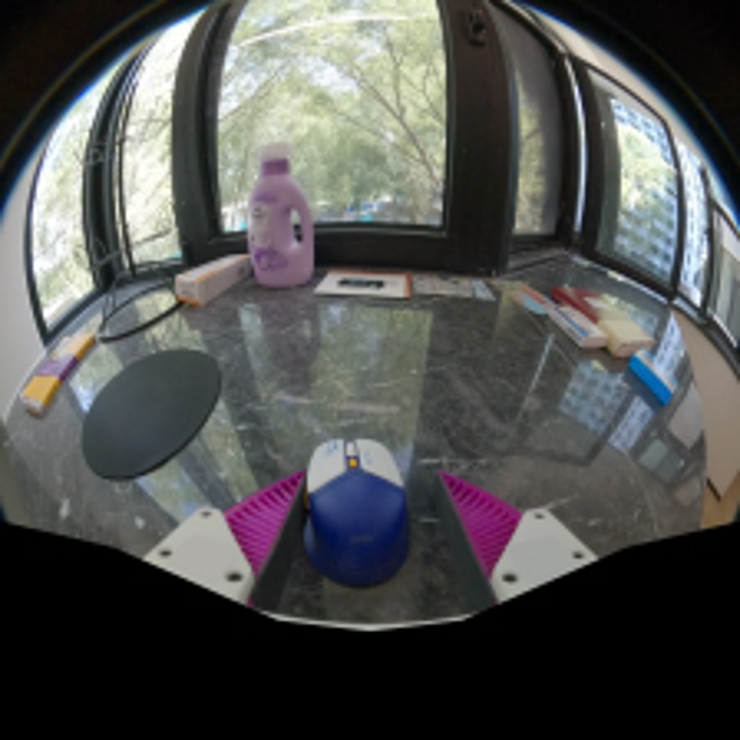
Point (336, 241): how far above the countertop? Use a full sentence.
Point (336, 241) is 60 millimetres above the countertop.

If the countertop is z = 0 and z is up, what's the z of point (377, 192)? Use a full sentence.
Measured up from the countertop, point (377, 192) is at 160 millimetres.

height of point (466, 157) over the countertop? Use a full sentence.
Relative to the countertop, the height of point (466, 157) is 252 millimetres.

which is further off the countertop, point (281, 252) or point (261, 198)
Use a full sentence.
The one that's higher is point (261, 198).

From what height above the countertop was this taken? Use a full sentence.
The lens's height over the countertop is 190 millimetres.

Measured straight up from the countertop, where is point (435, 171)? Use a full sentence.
Relative to the countertop, the height of point (435, 171) is 216 millimetres.

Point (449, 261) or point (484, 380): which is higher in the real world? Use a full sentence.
The one that's higher is point (449, 261).

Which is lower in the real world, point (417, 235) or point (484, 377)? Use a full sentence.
The one that's lower is point (484, 377).

